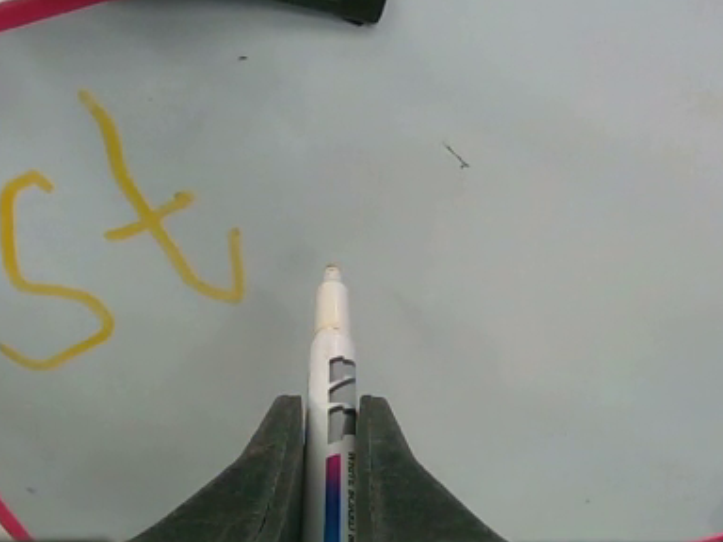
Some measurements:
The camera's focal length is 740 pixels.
Of the spot at pixel x=708, y=416 and the spot at pixel x=590, y=258, the camera is closer to the spot at pixel x=590, y=258.
Between the spot at pixel x=686, y=162 and the spot at pixel x=516, y=420, the object deeper in the scene is the spot at pixel x=516, y=420.
The distance between the lens and the spot at pixel x=601, y=326 is 9.9 in.
From the viewpoint of this photo, the spot at pixel x=641, y=12 is 7.7 in away.
The range from the camera to the spot at pixel x=631, y=177 is 8.7 in.
The estimated distance from the spot at pixel x=601, y=326 to the spot at pixel x=590, y=258 is 1.2 in.
